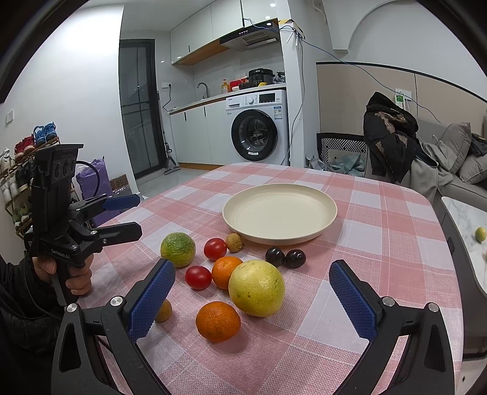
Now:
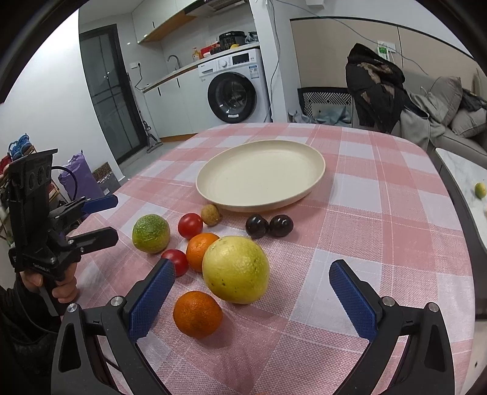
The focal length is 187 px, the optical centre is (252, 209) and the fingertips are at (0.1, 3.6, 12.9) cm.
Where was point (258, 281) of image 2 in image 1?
[277, 297]
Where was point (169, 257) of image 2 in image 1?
[195, 271]
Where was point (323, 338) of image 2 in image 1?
[324, 351]
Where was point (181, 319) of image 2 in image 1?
[206, 322]
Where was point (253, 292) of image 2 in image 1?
[271, 306]
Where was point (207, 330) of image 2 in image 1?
[227, 334]
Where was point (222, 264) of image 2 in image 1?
[250, 280]
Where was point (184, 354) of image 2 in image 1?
[197, 357]
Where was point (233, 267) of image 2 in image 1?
[259, 283]
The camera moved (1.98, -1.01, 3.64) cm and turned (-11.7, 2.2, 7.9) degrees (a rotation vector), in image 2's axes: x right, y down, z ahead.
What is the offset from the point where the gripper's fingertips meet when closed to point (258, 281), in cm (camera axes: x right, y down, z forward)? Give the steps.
In image 1: (277, 297)
Lens distortion: too large to triangulate
Depth ≈ 13.2 cm
Right of the camera ≈ 0.5 cm
Down from the camera ≈ 5.3 cm
Offset = (right, down, depth) − fingertips = (0.5, 5.3, 13.2) − (0.1, 3.6, 12.9) = (0.4, 1.7, 0.3) cm
Is that point where the fingertips would close? maybe
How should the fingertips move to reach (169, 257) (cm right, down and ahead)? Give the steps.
In image 1: (195, 271)
Lens distortion: too large to triangulate
Depth ≈ 17.5 cm
Right of the camera ≈ -8.5 cm
Down from the camera ≈ 4.9 cm
Offset = (right, down, depth) − fingertips = (-8.5, 4.9, 17.5) − (0.1, 3.6, 12.9) = (-8.6, 1.3, 4.6) cm
Is that point where the fingertips would close? no
